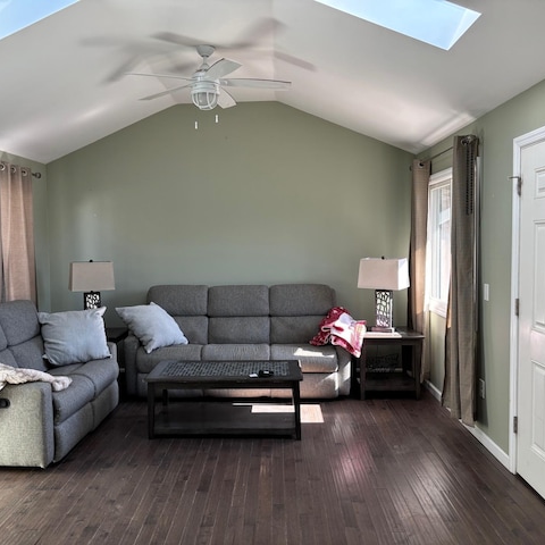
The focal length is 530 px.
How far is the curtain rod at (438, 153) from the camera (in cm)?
469.5
